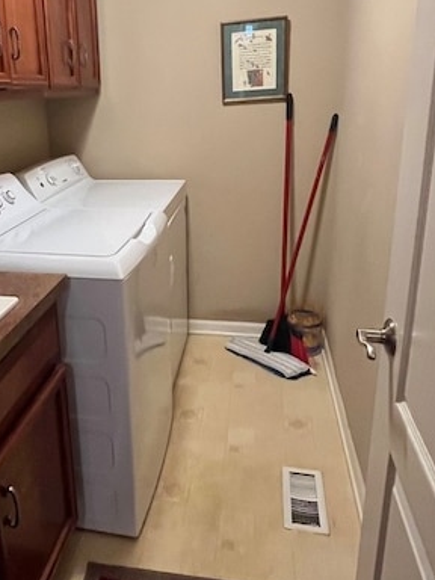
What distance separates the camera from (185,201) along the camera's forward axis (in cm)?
269

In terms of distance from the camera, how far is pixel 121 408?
1.54 meters

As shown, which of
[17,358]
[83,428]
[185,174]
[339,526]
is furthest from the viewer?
[185,174]

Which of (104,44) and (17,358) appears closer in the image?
(17,358)

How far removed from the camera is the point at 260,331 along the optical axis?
3055 millimetres

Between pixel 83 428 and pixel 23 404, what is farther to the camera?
pixel 83 428

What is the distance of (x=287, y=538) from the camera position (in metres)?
1.81

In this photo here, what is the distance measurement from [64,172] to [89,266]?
118 centimetres

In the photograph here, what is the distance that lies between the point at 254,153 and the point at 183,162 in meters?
0.37

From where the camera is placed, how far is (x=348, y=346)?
2267 millimetres

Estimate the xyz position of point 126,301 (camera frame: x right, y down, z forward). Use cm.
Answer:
(-27, 2, 143)

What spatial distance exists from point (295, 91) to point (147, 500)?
1964 millimetres

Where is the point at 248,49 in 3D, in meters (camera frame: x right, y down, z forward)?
(0.14, -1.21, 2.51)

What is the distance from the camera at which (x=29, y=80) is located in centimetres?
171

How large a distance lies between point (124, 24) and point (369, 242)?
170 centimetres

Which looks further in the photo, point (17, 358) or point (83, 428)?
point (83, 428)

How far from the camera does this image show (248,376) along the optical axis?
8.81 ft

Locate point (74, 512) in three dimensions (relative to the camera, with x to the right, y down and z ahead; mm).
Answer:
(-449, 668, 1595)

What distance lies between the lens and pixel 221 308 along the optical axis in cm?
304

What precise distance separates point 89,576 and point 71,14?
2.16 metres

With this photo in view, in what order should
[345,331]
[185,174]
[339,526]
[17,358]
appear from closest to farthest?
[17,358] < [339,526] < [345,331] < [185,174]

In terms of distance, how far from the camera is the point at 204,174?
9.01 ft

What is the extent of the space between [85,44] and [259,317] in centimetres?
174
